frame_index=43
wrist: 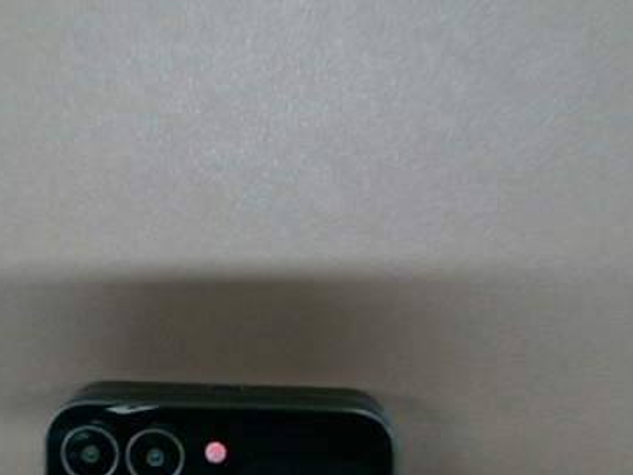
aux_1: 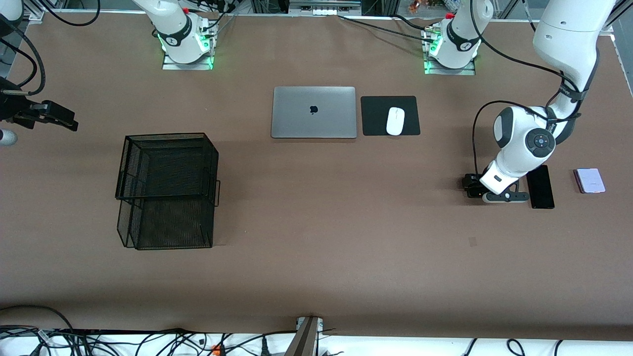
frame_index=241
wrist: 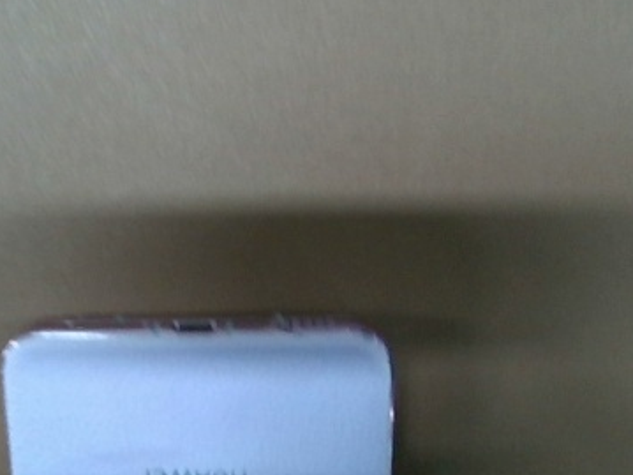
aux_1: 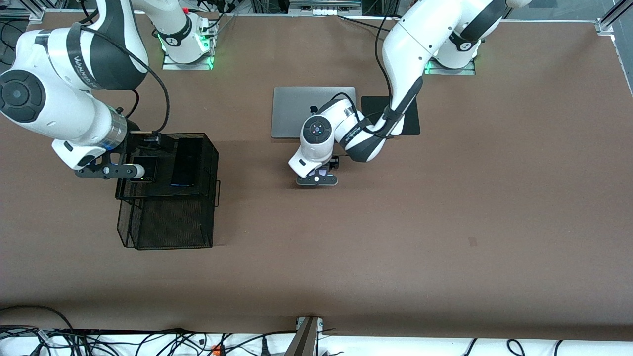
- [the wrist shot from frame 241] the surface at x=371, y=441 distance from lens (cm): 13
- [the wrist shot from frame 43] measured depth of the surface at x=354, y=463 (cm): 13
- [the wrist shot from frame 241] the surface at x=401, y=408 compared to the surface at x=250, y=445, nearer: surface at x=250, y=445
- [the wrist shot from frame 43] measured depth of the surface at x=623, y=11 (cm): 14
